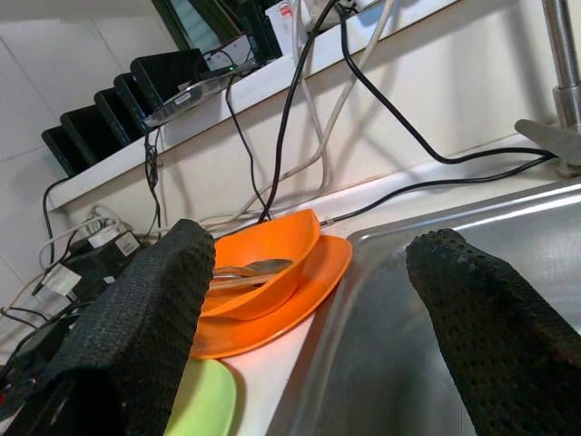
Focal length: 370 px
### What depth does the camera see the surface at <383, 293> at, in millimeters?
391 millimeters.

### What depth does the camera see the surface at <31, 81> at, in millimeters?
827 millimeters.

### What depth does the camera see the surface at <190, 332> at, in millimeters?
81 millimeters.

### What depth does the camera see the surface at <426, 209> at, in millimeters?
440 millimeters.

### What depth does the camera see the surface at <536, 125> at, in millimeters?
339 millimeters.

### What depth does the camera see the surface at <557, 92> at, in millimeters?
341 millimeters.

